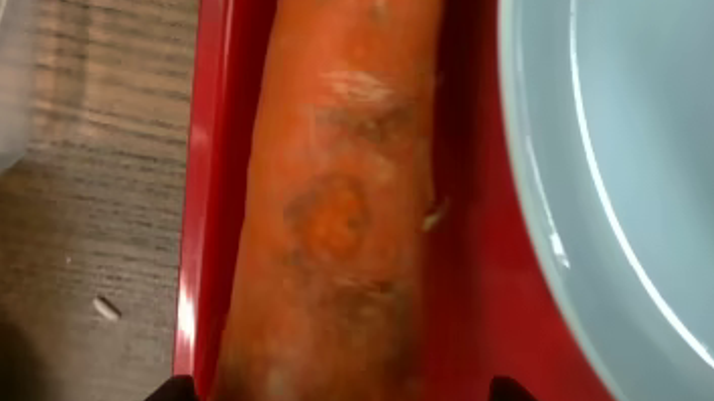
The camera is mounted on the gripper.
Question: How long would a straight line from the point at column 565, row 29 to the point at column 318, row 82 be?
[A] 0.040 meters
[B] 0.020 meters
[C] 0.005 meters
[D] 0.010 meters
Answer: A

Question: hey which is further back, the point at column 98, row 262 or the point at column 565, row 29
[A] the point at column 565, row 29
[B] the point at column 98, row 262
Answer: B

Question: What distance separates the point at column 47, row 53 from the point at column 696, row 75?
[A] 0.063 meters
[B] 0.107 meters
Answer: B

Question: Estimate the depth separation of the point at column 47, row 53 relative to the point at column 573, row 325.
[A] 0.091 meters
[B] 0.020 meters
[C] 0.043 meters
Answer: B

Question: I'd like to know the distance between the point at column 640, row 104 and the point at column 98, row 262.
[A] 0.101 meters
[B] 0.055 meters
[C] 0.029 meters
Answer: A

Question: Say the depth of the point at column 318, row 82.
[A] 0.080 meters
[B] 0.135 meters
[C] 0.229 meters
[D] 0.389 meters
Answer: A

